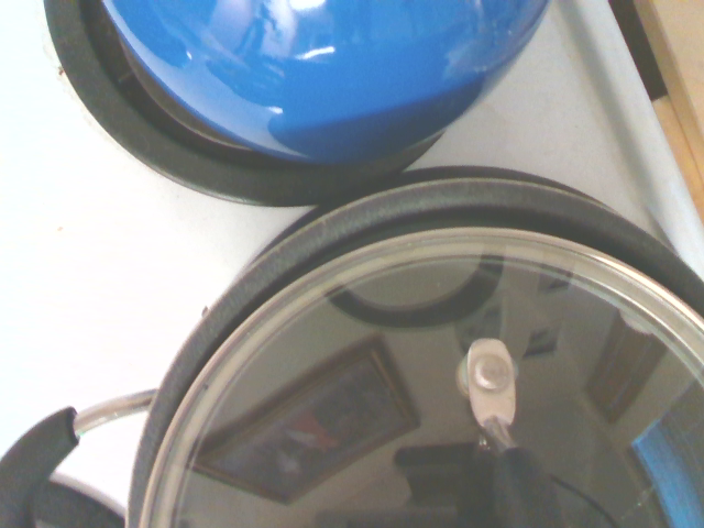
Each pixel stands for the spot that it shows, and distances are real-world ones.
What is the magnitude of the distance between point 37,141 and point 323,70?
0.14 meters

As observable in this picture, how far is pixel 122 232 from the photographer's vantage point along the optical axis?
10.81 inches

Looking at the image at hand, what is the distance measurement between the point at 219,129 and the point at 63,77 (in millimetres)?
92

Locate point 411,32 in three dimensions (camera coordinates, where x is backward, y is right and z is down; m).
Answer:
(-0.186, 0.016, -0.063)

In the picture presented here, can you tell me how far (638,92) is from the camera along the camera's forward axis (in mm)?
303

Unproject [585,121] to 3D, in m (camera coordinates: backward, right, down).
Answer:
(-0.304, 0.105, -0.062)

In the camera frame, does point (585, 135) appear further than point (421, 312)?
Yes

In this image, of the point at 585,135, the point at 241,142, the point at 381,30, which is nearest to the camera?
the point at 381,30

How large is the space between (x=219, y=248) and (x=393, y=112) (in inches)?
4.23

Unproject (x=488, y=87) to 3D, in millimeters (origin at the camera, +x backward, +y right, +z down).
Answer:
(-219, 44, -56)

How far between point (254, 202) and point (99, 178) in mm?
63

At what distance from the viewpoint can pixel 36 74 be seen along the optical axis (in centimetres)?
27.2

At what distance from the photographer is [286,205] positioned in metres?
0.28

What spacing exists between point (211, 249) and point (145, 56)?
94 mm

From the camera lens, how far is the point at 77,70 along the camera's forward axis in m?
0.27

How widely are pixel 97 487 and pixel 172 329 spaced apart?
0.07m

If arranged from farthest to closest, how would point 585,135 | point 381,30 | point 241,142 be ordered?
point 585,135 → point 241,142 → point 381,30

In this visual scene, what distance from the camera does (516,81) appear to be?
0.983 feet

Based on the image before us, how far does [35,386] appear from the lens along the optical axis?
26.8cm

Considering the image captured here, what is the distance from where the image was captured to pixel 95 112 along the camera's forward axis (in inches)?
10.62

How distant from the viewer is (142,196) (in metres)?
0.28

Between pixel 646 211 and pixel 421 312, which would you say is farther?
pixel 646 211
